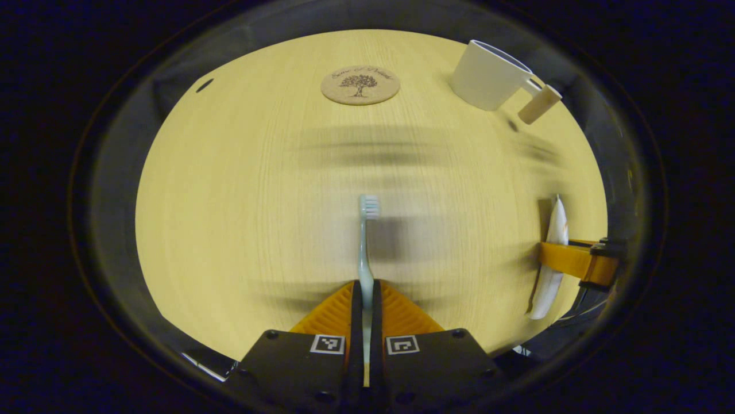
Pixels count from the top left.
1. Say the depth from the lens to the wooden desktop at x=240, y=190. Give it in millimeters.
approximately 146 mm
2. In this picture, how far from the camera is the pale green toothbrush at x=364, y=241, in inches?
approximately 5.6 in
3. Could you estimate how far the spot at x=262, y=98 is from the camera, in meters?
approximately 0.165 m
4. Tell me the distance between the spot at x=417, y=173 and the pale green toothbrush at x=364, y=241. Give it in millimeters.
approximately 78 mm
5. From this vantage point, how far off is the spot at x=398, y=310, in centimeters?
approximately 10.0 cm
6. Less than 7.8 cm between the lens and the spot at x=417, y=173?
nope
